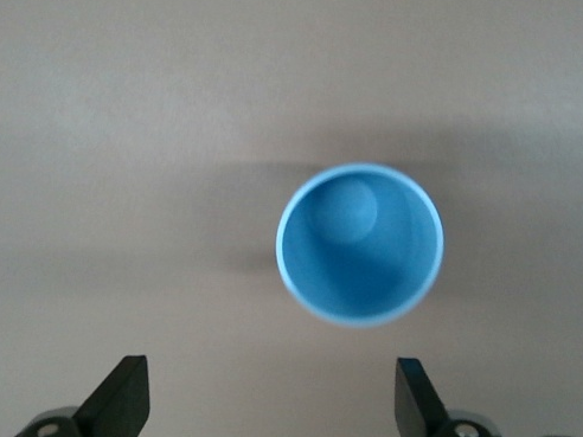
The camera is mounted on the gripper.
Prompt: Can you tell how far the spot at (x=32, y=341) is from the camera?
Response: About 32.8 cm.

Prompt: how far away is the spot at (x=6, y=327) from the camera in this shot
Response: About 32.6 cm.

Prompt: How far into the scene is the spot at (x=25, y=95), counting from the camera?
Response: Close to 29.7 cm.

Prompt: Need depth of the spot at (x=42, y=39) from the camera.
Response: Depth: 29.0 cm.

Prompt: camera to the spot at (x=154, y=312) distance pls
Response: Depth: 32.2 cm.

